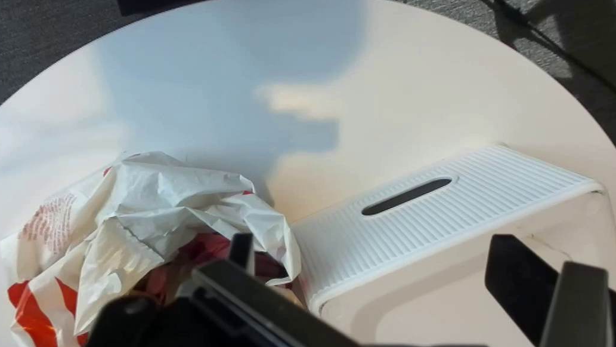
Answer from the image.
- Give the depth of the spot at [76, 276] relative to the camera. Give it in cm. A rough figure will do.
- Approx. 44 cm.
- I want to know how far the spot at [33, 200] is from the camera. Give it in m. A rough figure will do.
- Approx. 0.47 m.
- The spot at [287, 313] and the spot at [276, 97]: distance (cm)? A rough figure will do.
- Approx. 40 cm.
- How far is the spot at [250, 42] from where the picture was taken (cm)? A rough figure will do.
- Approx. 46 cm.
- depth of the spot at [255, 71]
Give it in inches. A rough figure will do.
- Approx. 18 in.
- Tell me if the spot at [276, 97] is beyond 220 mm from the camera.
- Yes.
